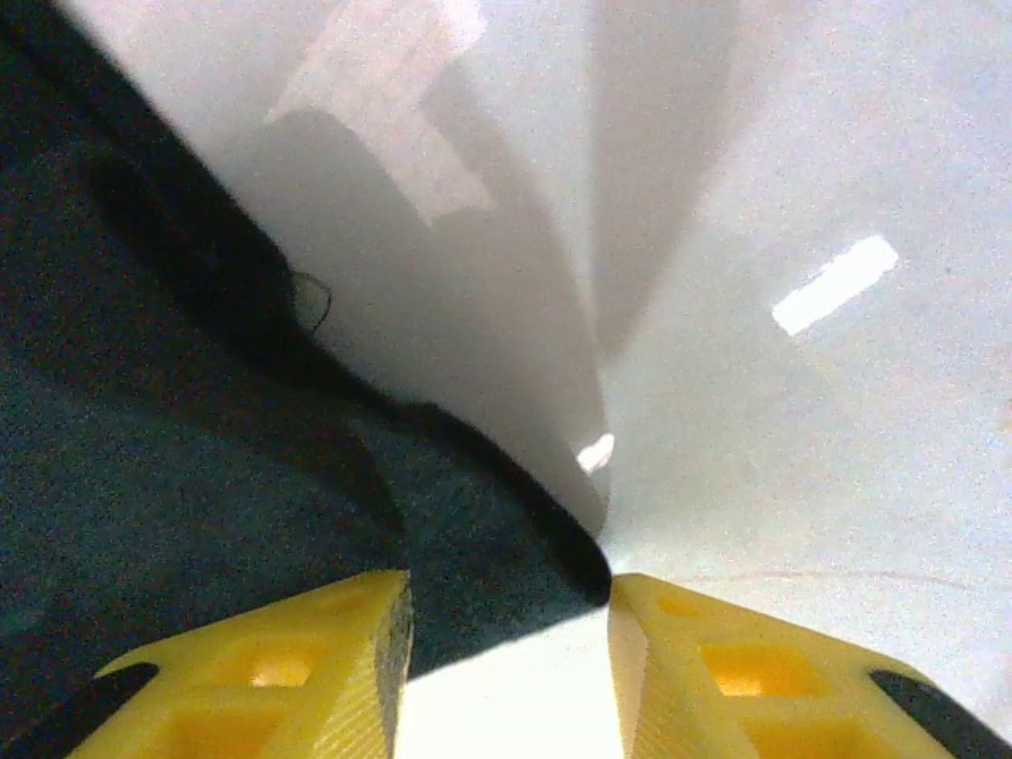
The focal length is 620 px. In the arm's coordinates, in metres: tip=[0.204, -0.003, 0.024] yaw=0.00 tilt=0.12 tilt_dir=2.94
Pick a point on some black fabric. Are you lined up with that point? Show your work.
Black fabric: pixel (201, 473)
Where the gripper would land: (515, 576)
Error right in the picture ≈ -0.049 m
Error up in the picture ≈ 0.016 m
Picture right, in the arm's axes = (cos(yaw), sin(yaw)) = (cos(0.00), sin(0.00)) = (1.000, 0.000)
Picture up, in the arm's axes = (-sin(yaw), cos(yaw)) = (0.000, 1.000)
Move = error right × picture right + error up × picture up = -0.049 × (1.000, 0.000) + 0.016 × (0.000, 1.000) = (-0.049, 0.016) m
New position = tip + move = (0.204, -0.003) + (-0.049, 0.016) = (0.155, 0.013) m
Distance to move = √((-0.049)² + 0.016²) = 0.052 m
Lined up (within 0.02 m)? 0.052 ≥ 0.02, so no
